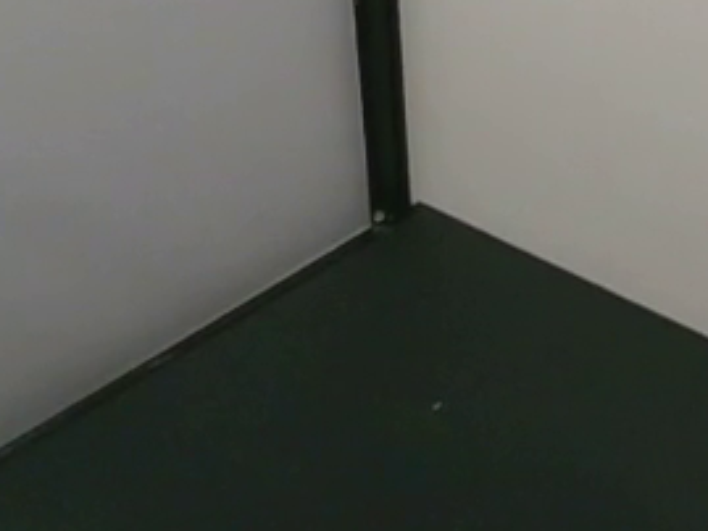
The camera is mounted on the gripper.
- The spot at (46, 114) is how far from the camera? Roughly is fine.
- 81 cm
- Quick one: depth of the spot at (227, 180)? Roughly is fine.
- 94 cm
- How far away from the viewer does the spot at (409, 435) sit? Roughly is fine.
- 81 cm
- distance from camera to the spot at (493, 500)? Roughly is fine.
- 75 cm
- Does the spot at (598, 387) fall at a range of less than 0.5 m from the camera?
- No
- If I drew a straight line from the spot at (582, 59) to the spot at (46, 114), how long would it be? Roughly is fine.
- 39 cm
